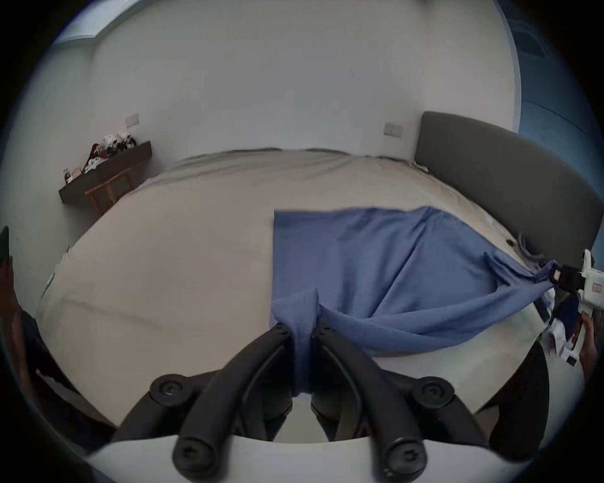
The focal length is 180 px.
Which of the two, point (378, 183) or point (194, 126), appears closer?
point (378, 183)

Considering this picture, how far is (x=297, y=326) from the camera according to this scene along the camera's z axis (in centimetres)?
9.6

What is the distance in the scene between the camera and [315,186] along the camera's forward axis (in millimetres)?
632

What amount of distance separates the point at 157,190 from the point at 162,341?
755mm

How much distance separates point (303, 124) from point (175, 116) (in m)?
1.02

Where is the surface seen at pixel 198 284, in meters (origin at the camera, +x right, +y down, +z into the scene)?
(-0.184, 0.075, 0.277)

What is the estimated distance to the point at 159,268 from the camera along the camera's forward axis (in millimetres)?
293

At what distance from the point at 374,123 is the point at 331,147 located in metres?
0.41

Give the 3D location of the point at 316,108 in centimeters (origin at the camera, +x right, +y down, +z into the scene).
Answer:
(10.0, -95.7, 105.4)

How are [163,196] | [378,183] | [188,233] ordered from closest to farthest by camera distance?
[188,233]
[163,196]
[378,183]

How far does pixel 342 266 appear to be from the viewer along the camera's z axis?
0.31 meters

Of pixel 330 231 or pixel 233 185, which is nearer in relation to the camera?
pixel 330 231

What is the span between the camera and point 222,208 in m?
0.49

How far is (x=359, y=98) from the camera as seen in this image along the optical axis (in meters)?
1.00

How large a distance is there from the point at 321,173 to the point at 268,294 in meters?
0.65

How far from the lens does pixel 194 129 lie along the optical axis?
3.399ft

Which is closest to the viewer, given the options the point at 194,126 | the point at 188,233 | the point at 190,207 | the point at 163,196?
the point at 188,233

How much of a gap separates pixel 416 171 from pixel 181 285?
1438 millimetres

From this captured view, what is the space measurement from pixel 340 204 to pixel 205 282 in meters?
0.42

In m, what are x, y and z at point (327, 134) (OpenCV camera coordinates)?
(0.187, -0.809, 1.185)

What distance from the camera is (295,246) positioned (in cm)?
36.4

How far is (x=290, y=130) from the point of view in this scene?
1.15 metres

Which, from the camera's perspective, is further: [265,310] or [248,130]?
[248,130]
